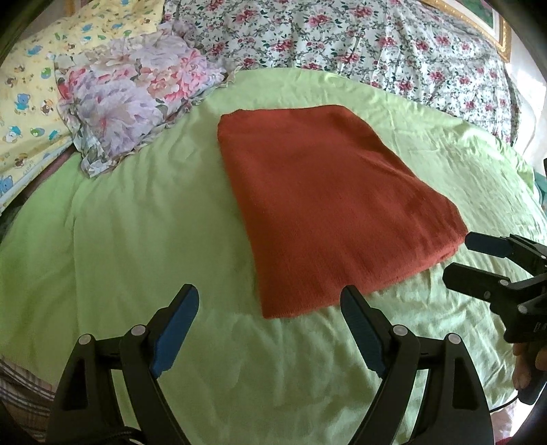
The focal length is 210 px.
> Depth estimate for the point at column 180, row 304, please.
89 mm
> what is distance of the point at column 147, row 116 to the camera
312 mm
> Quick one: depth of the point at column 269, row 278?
158 mm
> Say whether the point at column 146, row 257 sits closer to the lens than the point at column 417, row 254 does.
No
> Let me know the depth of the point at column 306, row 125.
299 mm
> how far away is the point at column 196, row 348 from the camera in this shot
154 mm
